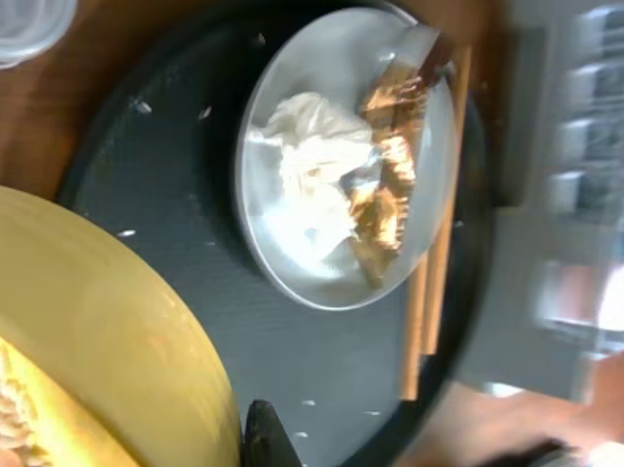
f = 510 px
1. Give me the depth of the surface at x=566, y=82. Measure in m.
0.425 meters.
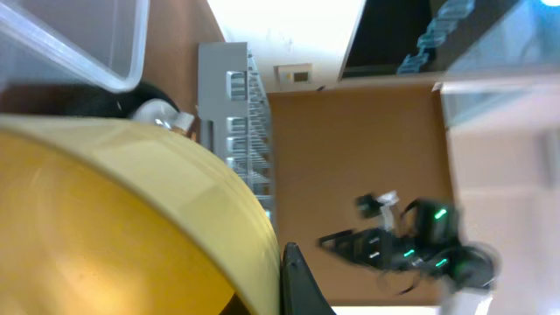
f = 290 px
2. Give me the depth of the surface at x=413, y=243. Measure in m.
0.488 meters.
